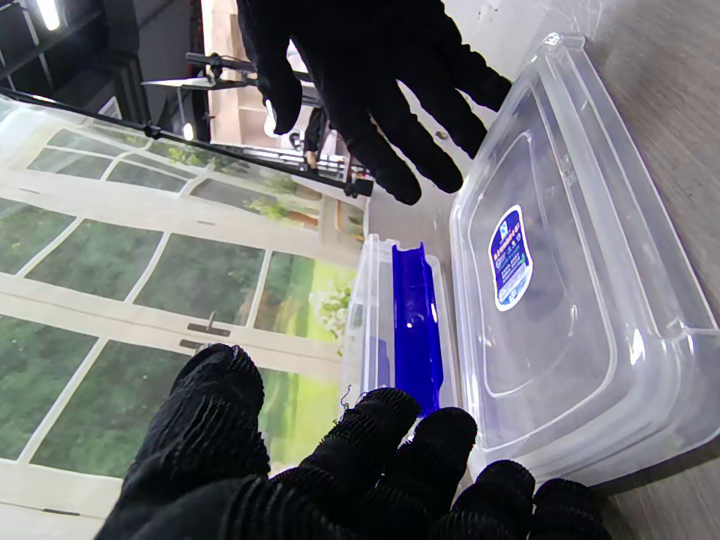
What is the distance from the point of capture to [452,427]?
0.111 m

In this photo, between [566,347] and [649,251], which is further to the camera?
[566,347]

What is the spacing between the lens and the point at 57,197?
810 millimetres

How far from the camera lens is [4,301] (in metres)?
0.604

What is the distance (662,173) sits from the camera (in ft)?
0.445

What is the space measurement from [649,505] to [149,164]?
3.616 feet

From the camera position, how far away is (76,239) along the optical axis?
2.439ft

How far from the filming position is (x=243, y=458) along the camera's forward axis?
7.1cm

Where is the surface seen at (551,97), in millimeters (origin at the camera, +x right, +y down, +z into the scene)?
(91, -82, 201)

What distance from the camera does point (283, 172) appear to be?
44.65 inches

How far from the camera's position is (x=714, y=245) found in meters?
0.113

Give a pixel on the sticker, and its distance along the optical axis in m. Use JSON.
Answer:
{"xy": [508, 258], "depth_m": 0.223}

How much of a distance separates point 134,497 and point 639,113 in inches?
7.33

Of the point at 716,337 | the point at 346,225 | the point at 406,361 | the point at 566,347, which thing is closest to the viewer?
the point at 716,337

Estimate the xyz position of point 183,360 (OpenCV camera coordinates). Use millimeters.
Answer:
(-275, 141, 625)

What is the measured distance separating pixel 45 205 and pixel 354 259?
63.0 centimetres

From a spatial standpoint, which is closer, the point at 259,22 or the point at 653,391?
the point at 653,391

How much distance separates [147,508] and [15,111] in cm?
130.0
